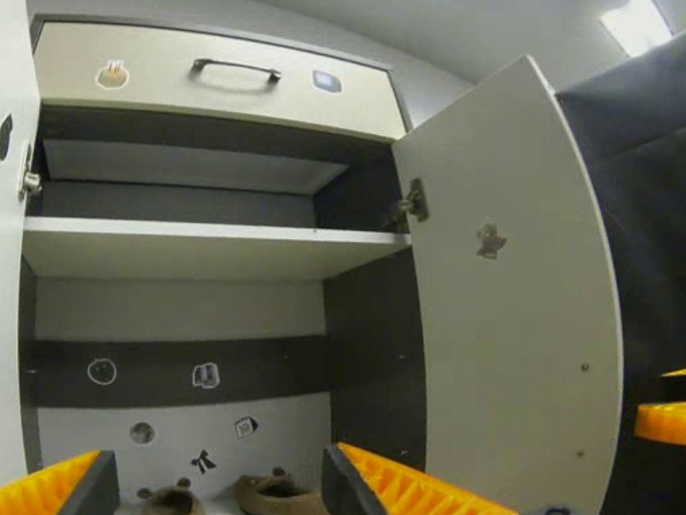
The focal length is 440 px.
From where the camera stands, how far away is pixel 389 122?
588mm

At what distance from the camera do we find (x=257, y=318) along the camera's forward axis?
0.69 metres

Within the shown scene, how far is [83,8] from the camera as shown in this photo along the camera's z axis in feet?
4.46

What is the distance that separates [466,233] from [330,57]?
1.158 feet

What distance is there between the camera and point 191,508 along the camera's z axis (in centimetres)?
45.3

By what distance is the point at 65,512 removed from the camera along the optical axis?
0.260 feet

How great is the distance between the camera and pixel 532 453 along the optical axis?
0.36m

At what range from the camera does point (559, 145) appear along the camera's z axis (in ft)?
1.19

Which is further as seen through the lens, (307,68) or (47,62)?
(307,68)

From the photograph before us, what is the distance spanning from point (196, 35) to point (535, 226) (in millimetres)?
487

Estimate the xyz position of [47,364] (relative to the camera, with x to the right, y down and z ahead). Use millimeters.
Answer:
(-414, 184, 499)

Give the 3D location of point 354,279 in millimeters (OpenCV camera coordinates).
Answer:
(19, 38, 683)

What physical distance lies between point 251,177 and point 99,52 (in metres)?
0.34

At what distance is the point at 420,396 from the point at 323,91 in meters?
0.47

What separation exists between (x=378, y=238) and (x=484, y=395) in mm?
251

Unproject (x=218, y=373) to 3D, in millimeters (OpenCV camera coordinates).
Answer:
(-187, 208, 632)

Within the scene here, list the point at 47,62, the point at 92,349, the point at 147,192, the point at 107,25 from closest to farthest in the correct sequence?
1. the point at 47,62
2. the point at 107,25
3. the point at 92,349
4. the point at 147,192

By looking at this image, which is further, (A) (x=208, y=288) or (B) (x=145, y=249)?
(A) (x=208, y=288)

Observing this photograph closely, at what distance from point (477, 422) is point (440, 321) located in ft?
0.47

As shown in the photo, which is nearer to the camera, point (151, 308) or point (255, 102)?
point (255, 102)

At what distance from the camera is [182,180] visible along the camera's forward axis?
648mm

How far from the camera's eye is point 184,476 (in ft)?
1.83

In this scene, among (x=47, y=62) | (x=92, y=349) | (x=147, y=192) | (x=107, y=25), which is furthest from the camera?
(x=147, y=192)
